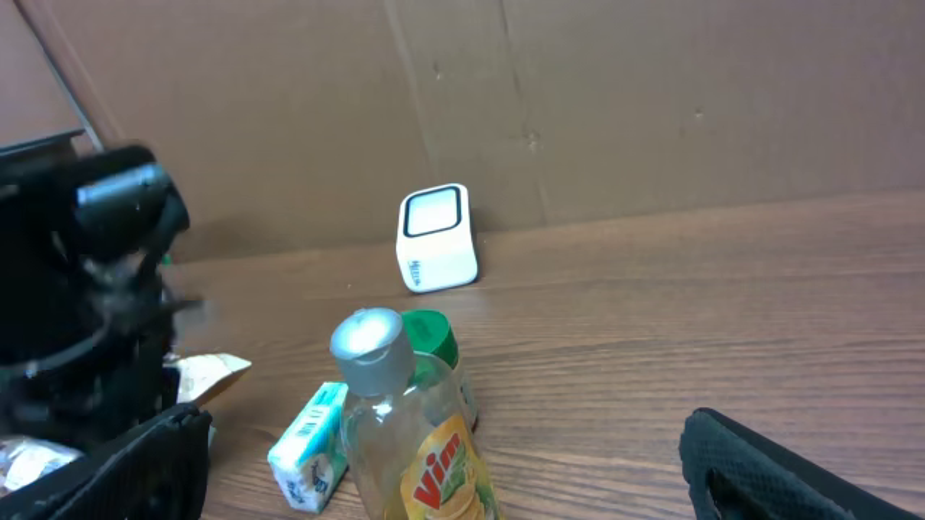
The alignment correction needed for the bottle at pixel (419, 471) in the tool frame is 17 millimeters left and 93 millimeters down.
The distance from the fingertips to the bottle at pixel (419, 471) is 117 millimeters.
